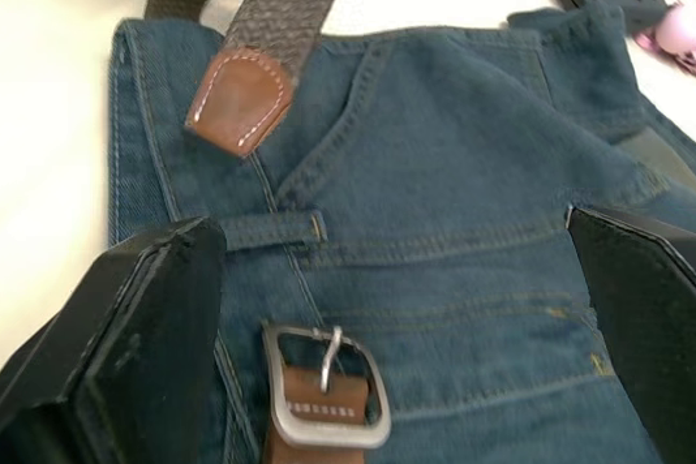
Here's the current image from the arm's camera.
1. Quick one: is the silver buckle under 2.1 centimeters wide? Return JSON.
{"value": false}
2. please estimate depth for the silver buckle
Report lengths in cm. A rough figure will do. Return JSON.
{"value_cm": 16}
